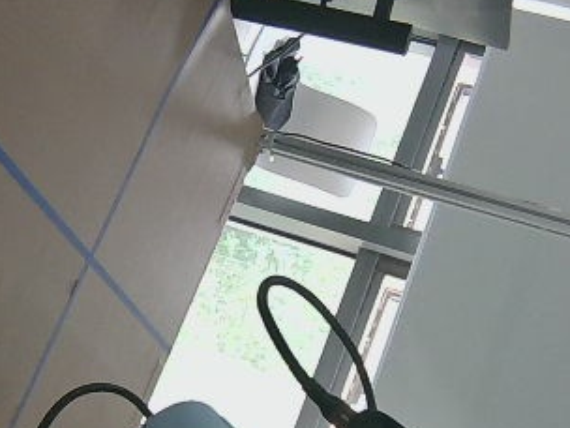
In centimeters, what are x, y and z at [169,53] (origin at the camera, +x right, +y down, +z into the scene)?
(-13.5, -18.6, 103.6)

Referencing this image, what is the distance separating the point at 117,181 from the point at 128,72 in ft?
0.41

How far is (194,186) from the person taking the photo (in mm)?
1233

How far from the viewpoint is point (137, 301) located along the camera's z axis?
1.15 m

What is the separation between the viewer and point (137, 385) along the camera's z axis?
1247 millimetres

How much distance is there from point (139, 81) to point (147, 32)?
0.05m

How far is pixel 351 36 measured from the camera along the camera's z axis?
118.7cm

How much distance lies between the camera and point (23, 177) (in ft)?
2.65

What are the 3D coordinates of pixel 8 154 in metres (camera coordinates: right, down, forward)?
(-0.244, -0.052, 0.772)

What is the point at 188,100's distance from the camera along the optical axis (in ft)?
3.71

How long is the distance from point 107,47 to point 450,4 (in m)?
0.50

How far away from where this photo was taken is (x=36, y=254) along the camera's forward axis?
34.09 inches

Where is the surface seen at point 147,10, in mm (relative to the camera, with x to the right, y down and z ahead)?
(-148, -216, 954)

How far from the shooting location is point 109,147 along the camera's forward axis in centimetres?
95.6

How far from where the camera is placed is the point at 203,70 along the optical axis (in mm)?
1150
